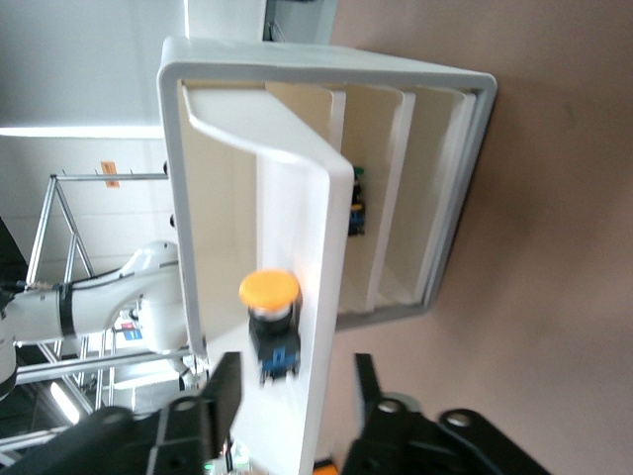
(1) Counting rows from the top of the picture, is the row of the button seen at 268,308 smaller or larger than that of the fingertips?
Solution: The row number is smaller for the button seen at 268,308.
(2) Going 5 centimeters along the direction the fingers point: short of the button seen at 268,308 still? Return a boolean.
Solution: true
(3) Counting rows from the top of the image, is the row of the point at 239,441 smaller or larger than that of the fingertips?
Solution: The row number is larger for the point at 239,441.
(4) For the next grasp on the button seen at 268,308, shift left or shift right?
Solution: Left, as far as I can tell.
